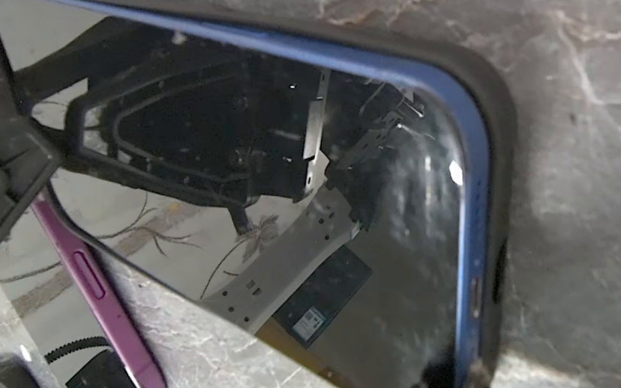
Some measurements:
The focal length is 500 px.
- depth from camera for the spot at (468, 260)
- 3.3 inches
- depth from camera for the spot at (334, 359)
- 4.9 inches
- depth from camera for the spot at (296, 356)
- 5.3 inches
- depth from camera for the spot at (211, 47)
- 4.2 inches
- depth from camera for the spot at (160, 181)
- 5.6 inches
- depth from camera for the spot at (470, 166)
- 3.0 inches
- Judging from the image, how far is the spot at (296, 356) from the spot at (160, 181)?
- 2.1 inches
